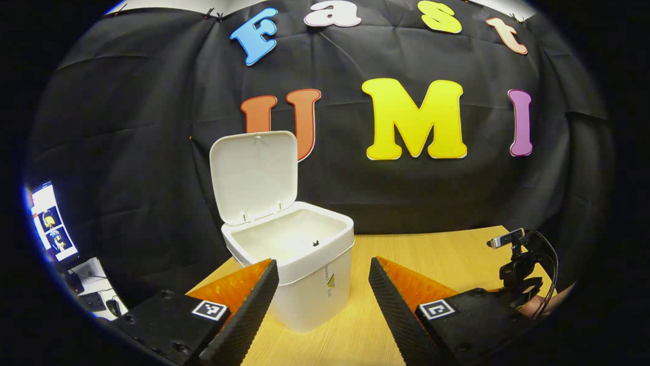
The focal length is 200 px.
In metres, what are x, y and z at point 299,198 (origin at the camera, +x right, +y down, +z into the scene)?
(-0.095, 0.065, 0.725)

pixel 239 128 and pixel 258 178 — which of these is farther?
pixel 239 128

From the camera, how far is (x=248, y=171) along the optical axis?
0.366 m

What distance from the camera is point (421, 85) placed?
0.528 metres

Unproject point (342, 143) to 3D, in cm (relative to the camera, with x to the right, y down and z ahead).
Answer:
(5.6, -14.6, 63.9)

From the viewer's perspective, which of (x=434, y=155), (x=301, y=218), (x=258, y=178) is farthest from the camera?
(x=434, y=155)

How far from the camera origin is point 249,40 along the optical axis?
0.597 metres

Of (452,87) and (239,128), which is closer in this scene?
(452,87)

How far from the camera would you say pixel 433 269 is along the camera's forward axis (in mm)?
488

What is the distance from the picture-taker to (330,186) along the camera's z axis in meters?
0.688

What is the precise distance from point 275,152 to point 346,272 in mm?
316

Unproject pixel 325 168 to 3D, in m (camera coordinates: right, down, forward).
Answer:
(0.001, -0.058, 0.674)

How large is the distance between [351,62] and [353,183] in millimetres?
482

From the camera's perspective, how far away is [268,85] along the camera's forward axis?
64.3cm

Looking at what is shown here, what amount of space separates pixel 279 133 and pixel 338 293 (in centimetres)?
40.7

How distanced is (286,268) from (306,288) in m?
0.082

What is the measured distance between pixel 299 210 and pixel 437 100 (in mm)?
578

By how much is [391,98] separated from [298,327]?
760 millimetres

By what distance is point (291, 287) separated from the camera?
10.15 inches

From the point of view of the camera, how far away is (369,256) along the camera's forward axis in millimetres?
614

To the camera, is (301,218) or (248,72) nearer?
(301,218)

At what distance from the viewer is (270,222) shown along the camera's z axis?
0.415 meters

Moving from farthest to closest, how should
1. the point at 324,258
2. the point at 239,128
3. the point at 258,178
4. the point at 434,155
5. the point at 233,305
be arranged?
the point at 239,128, the point at 434,155, the point at 258,178, the point at 324,258, the point at 233,305
